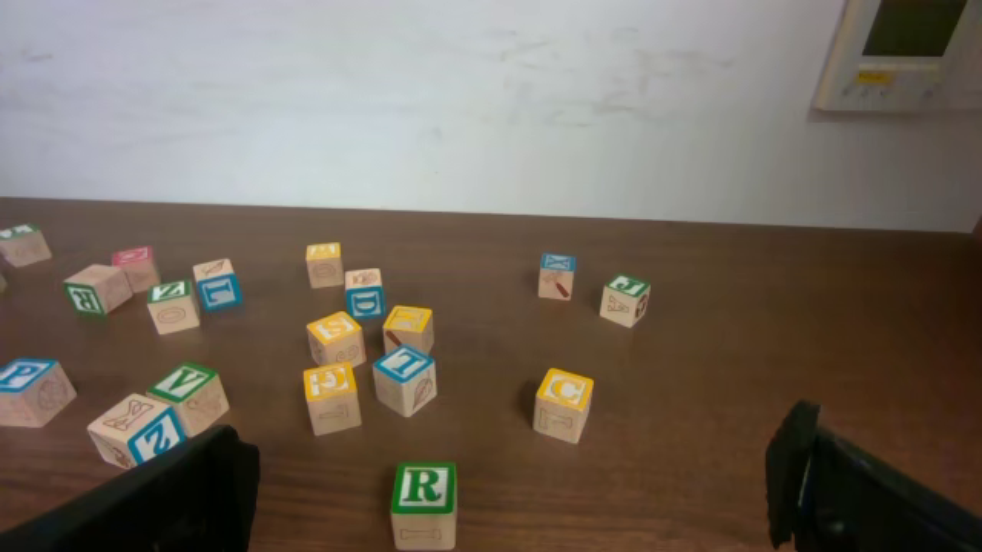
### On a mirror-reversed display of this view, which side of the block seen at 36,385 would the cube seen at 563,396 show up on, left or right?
Left.

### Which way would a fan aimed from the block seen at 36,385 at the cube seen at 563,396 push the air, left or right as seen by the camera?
Right.

